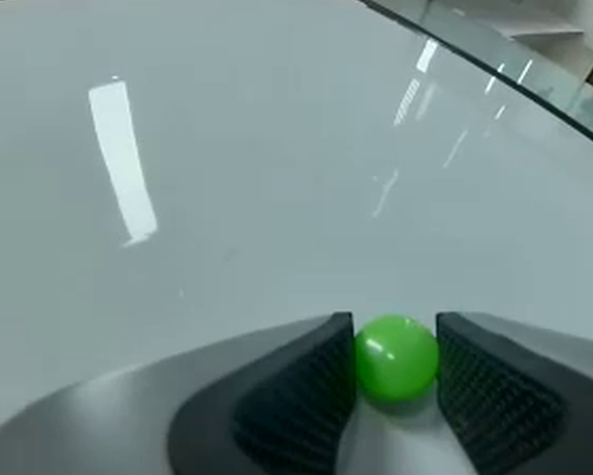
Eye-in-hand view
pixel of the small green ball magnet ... [394, 361]
